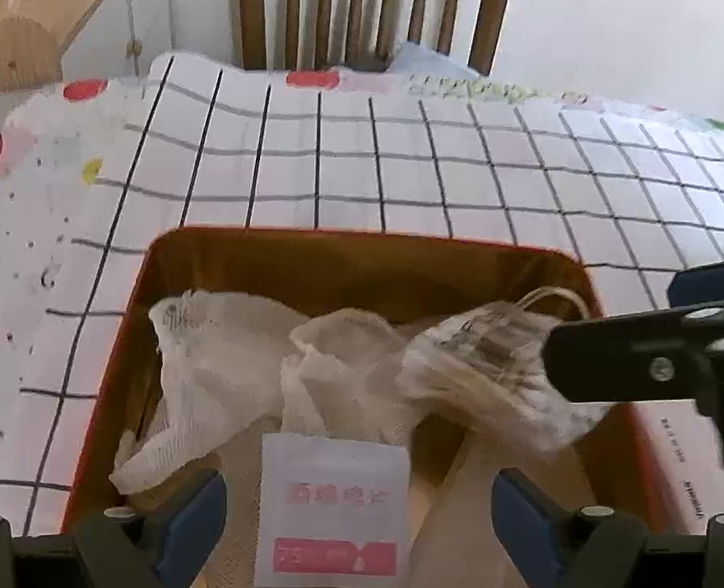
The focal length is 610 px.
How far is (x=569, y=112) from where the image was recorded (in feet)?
1.563

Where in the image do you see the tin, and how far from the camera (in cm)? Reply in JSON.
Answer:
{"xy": [366, 247], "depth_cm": 25.4}

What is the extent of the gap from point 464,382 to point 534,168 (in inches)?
9.59

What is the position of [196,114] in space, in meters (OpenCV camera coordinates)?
(-0.113, -0.124, 0.400)

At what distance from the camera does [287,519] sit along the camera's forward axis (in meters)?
0.181

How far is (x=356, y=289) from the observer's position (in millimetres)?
268

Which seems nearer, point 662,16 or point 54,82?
point 54,82

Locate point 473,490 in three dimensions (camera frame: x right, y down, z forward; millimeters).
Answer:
(39, 68, 205)

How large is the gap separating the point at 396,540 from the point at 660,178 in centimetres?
36.1

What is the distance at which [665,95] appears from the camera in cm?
123.3

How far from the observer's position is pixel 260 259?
256mm

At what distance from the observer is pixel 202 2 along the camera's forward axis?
3.333 feet

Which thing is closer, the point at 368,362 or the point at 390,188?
the point at 368,362

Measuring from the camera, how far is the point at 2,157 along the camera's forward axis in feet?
1.217

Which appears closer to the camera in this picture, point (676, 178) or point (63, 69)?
point (676, 178)

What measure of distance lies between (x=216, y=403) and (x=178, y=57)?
1.059ft

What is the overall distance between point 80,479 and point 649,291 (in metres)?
0.312

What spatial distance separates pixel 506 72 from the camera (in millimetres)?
1180

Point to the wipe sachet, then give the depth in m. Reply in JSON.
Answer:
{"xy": [332, 513], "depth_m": 0.186}
